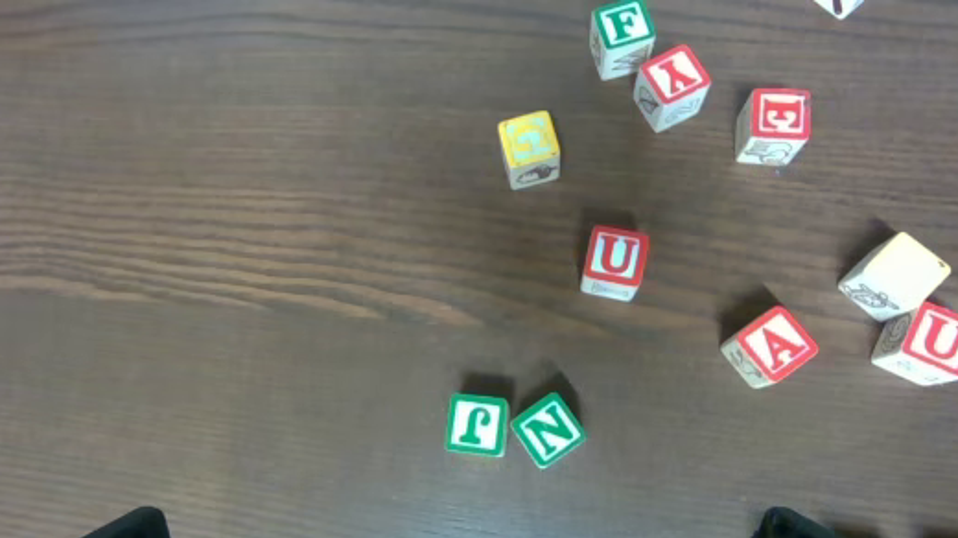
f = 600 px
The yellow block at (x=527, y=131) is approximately 2.9 cm in width.
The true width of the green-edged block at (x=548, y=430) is 2.9 cm.
